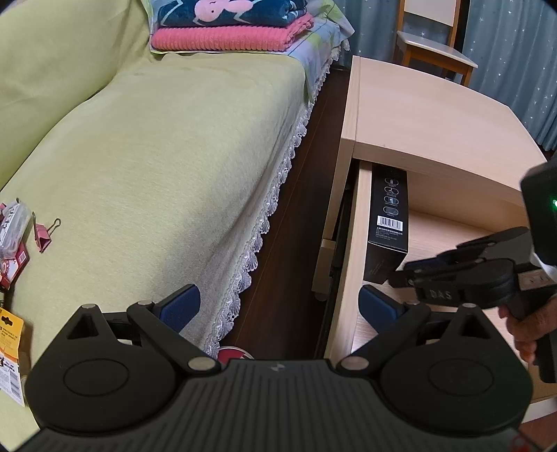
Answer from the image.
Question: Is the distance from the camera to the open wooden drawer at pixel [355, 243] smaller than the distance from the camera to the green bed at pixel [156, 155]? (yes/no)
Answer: yes

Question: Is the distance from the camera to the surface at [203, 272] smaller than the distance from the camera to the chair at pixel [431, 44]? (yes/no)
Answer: yes

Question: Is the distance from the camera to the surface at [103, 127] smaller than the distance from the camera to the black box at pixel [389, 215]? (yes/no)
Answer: no

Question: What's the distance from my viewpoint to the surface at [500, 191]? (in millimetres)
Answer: 228 millimetres

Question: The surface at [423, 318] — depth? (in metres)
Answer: 0.080 metres

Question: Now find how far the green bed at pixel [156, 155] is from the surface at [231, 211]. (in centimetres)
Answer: 14.3 centimetres

